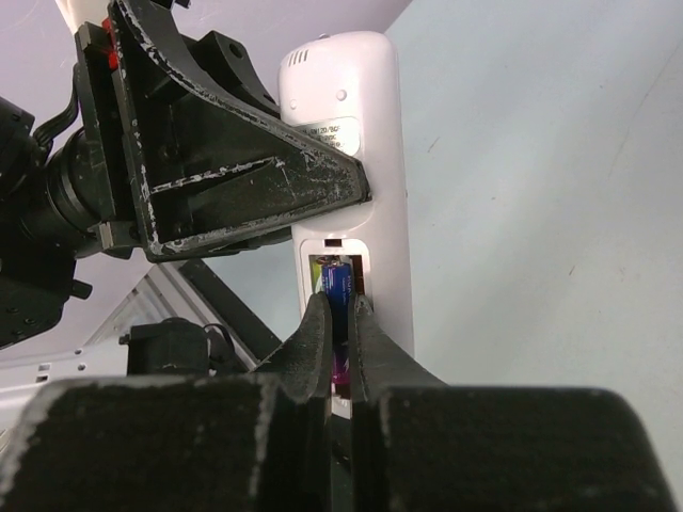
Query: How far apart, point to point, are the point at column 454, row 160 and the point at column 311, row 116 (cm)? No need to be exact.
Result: 39 centimetres.
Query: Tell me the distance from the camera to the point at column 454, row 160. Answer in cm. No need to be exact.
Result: 50 centimetres.
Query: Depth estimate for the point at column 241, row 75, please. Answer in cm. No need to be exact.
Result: 19 centimetres.
